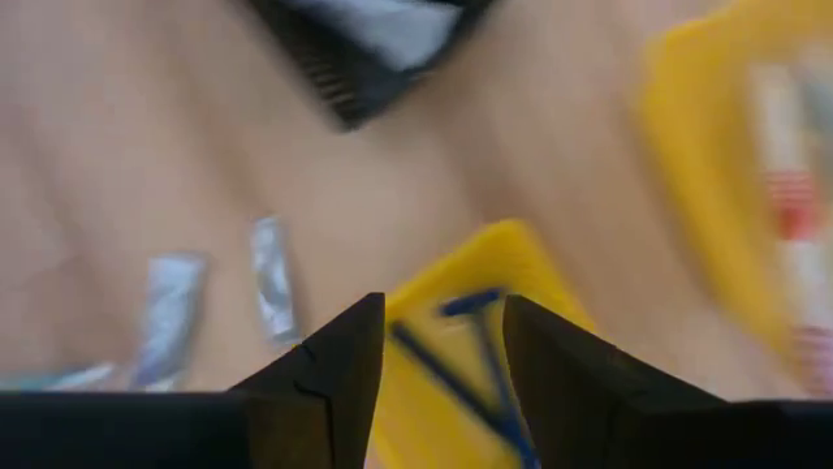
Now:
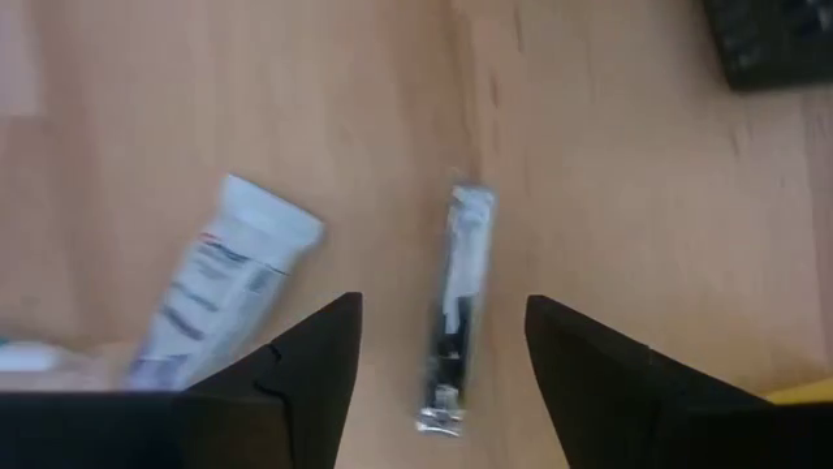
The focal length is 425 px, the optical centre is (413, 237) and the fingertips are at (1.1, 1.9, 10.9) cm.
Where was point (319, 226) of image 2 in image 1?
[196, 269]
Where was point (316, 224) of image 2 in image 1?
[194, 269]
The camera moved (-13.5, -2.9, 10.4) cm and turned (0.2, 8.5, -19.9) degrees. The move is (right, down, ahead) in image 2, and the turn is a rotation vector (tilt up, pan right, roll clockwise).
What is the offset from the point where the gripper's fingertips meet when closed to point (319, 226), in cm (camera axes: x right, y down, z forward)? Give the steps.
In image 1: (196, 269)
Lens distortion: small
Without the rotation = (196, 269) rotated by (-0.2, -8.5, 19.9) degrees = (113, 179)
Shift in x = 113 - 319 = -206 px
Pixels from centre = 113 - 413 = -300 px
Depth = (focal length × move right - pixels from centre × move ahead) / shift = (425 × (-13.5) - (-300) × 10.4) / (-206) = (-5737.5 - (-3120)) / (-206) = -2617.5 / (-206) = 12.7 cm
Right of the camera = (x - centre x) × depth / focal length = (319 - 413) × 12.7 / 425 = -2.8 cm
Down from the camera = (y - centre y) × depth / focal length = (226 - 237) × 12.7 / 425 = -0.3 cm
From the fingertips = (right, down, depth) - fingertips = (-2.8, -0.3, 12.7) - (1.1, 1.9, 10.9) = (-3.9, -2.2, 1.8) cm
Between the fingers? no
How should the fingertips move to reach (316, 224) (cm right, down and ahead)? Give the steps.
In image 1: (194, 269)
Lens distortion: small
Without the rotation = (194, 269) rotated by (-0.2, -8.5, 19.9) degrees = (110, 178)
Shift in x = 110 - 316 = -206 px
Pixels from centre = 110 - 413 = -303 px
Depth = (focal length × move right - pixels from centre × move ahead) / shift = (425 × (-13.5) - (-303) × 10.4) / (-206) = (-5737.5 - (-3151.2)) / (-206) = -2586.3 / (-206) = 12.6 cm
Right of the camera = (x - centre x) × depth / focal length = (316 - 413) × 12.6 / 425 = -2.9 cm
Down from the camera = (y - centre y) × depth / focal length = (224 - 237) × 12.6 / 425 = -0.4 cm
From the fingertips = (right, down, depth) - fingertips = (-2.9, -0.4, 12.6) - (1.1, 1.9, 10.9) = (-4.0, -2.3, 1.7) cm
Between the fingers? no
